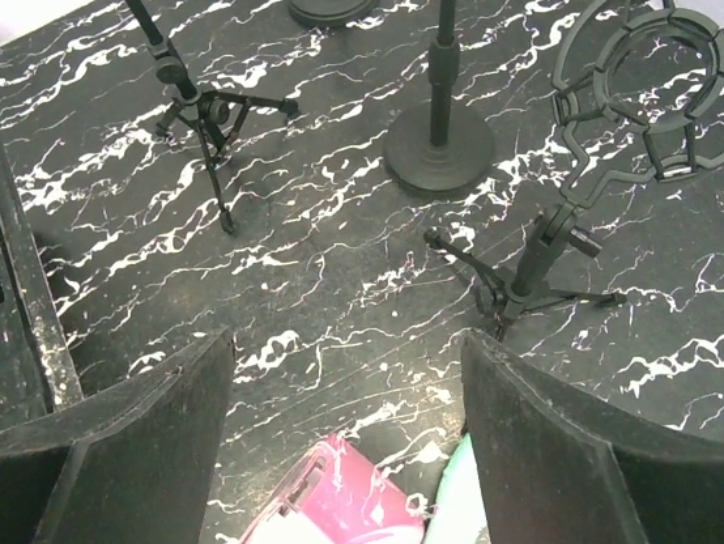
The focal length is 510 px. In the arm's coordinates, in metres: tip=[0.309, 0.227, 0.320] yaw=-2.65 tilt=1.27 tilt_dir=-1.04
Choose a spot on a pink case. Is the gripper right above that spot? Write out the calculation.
Pink case: at (337, 523)
Where the gripper would land: (390, 439)
Error right in the picture ≈ -0.019 m
Error up in the picture ≈ -0.055 m
Picture right, in the arm's axes = (cos(yaw), sin(yaw)) = (cos(-2.65), sin(-2.65)) = (-0.882, -0.472)
Picture up, in the arm's axes = (-sin(yaw), cos(yaw)) = (0.472, -0.882)
Move = error right × picture right + error up × picture up = -0.019 × (-0.882, -0.472) + (-0.055) × (0.472, -0.882) = (-0.009, 0.057) m
New position = tip + move = (0.309, 0.227) + (-0.009, 0.057) = (0.300, 0.284) m
Length of the move = √((-0.009)² + 0.057²) = 0.058 m
Lined up (within 0.02 m)? 0.058 ≥ 0.02, so no
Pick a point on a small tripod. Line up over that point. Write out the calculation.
Small tripod: at (203, 110)
Where the gripper would land: (390, 439)
Error right in the picture ≈ -0.161 m
Error up in the picture ≈ 0.281 m
Picture right, in the arm's axes = (cos(yaw), sin(yaw)) = (cos(-2.65), sin(-2.65)) = (-0.882, -0.472)
Picture up, in the arm's axes = (-sin(yaw), cos(yaw)) = (0.472, -0.882)
Move = error right × picture right + error up × picture up = -0.161 × (-0.882, -0.472) + 0.281 × (0.472, -0.882) = (0.275, -0.172) m
New position = tip + move = (0.309, 0.227) + (0.275, -0.172) = (0.584, 0.055) m
Length of the move = √(0.275² + (-0.172)²) = 0.324 m
Lined up before the move (within 0.02 m)? 0.324 ≥ 0.02, so no
